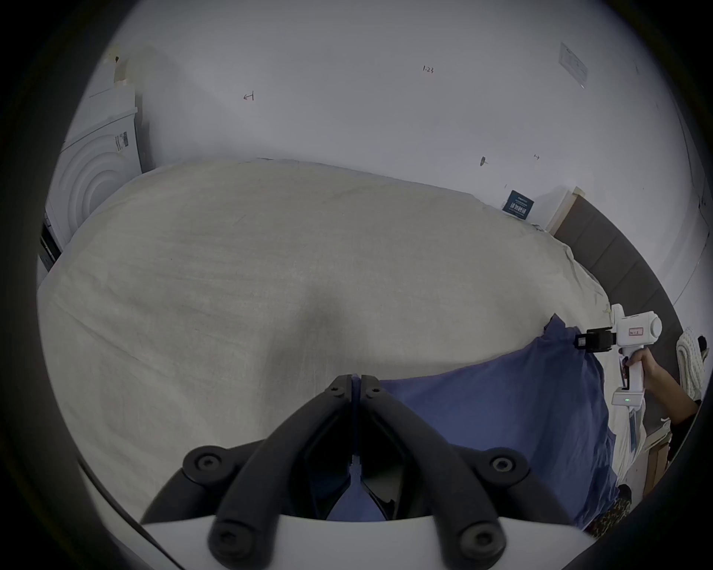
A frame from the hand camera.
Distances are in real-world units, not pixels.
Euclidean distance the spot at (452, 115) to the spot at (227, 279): 90 centimetres
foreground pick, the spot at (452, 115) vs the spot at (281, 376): The spot at (281, 376)
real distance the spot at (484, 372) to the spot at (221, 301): 35 centimetres
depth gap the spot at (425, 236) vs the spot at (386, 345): 19 centimetres
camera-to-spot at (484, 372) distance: 23 centimetres
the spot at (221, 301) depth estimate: 23 centimetres
